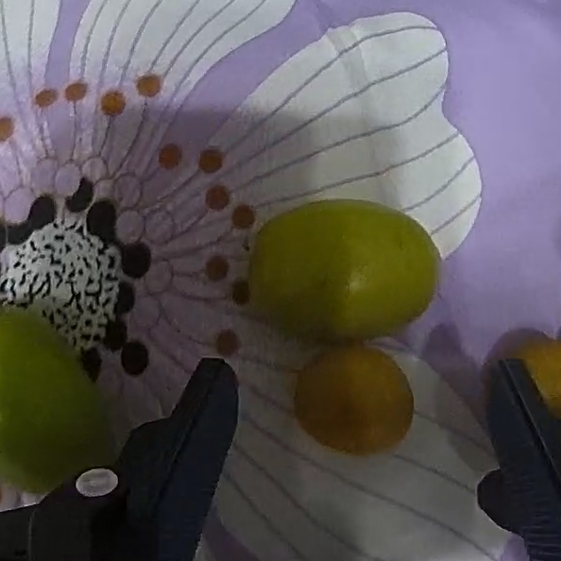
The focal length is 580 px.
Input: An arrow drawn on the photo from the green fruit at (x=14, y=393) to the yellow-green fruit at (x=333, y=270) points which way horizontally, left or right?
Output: Right.
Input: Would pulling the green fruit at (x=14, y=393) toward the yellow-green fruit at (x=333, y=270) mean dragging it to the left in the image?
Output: No.
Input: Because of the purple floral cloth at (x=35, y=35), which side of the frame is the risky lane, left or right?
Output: Left.
